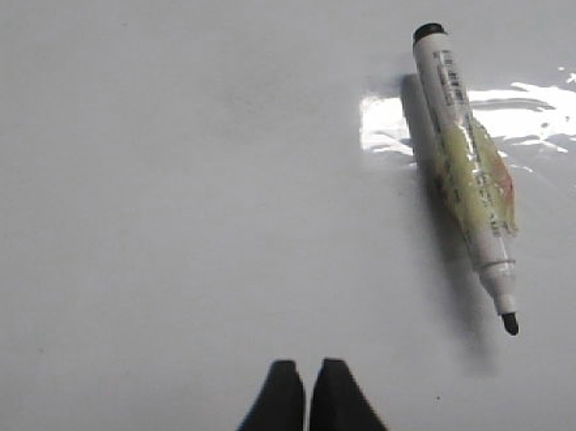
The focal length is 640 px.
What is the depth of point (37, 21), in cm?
29.3
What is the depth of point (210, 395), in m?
0.242
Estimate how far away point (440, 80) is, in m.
0.258
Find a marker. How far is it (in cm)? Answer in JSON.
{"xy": [473, 183], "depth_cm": 24.4}
